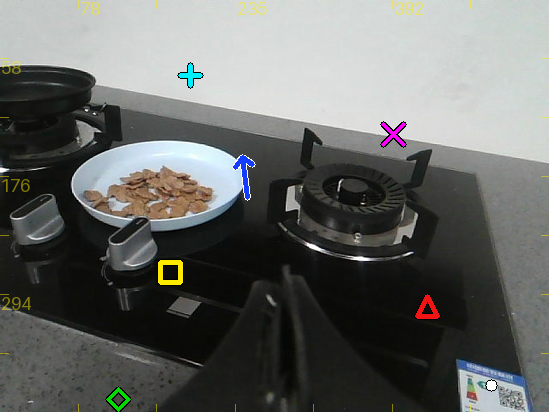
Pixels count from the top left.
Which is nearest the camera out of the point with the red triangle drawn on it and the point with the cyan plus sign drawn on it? point with the red triangle drawn on it
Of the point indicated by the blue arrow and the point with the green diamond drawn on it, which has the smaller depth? point with the green diamond drawn on it
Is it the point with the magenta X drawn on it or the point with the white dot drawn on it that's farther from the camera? point with the magenta X drawn on it
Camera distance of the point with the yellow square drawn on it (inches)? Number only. 14.3
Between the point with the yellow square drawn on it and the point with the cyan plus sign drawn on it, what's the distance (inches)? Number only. 19.3
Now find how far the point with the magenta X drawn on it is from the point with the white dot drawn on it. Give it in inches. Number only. 19.1
